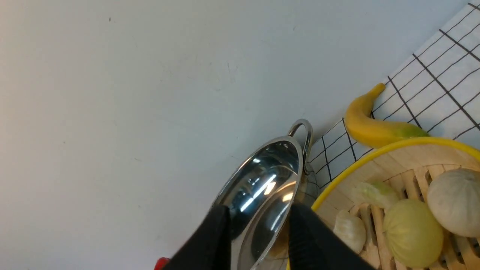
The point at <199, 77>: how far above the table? About 0.232 m
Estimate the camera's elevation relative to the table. About 0.273 m
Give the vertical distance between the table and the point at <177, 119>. About 0.219 m
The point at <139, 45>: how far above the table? About 0.339 m
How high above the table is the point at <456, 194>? About 0.067 m
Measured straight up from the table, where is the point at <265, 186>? About 0.025 m
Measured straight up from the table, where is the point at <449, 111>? About 0.000 m
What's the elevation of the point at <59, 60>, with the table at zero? About 0.433 m
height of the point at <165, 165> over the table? About 0.178 m
